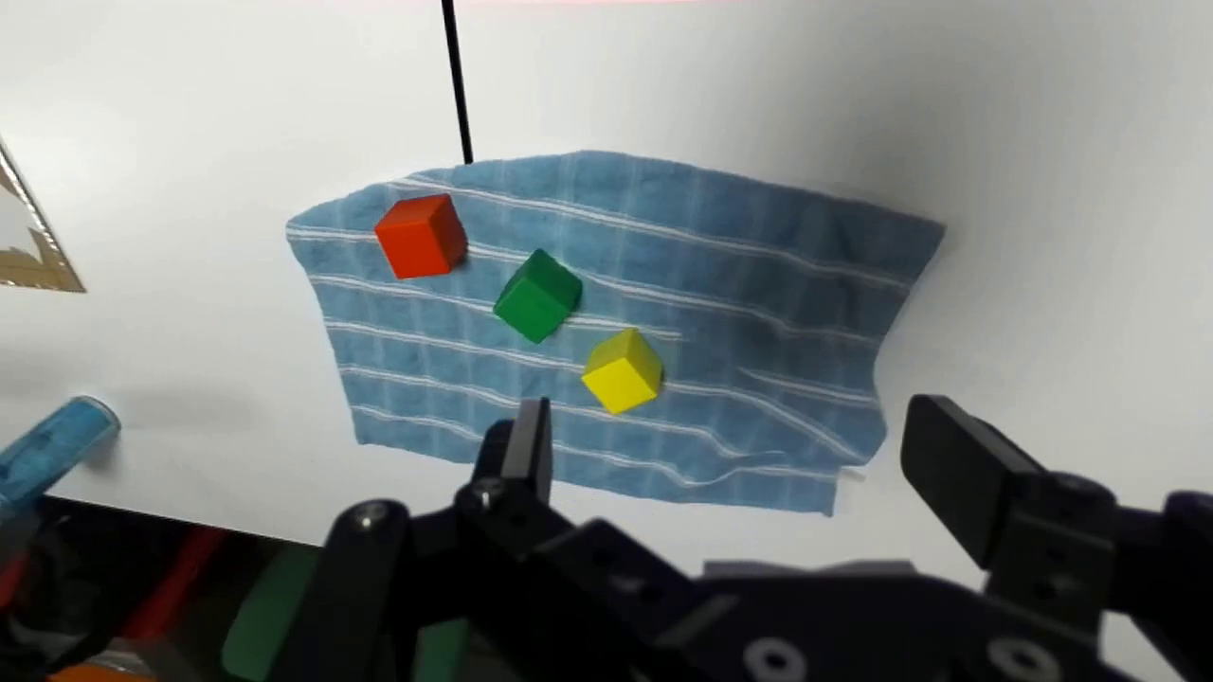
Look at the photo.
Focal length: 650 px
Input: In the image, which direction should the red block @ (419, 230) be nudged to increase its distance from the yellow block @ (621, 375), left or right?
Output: left
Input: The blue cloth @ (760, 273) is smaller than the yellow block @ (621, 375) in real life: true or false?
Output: false
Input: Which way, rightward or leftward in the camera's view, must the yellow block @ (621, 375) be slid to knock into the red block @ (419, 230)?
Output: leftward
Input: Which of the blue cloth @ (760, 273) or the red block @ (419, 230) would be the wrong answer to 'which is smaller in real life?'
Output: the blue cloth
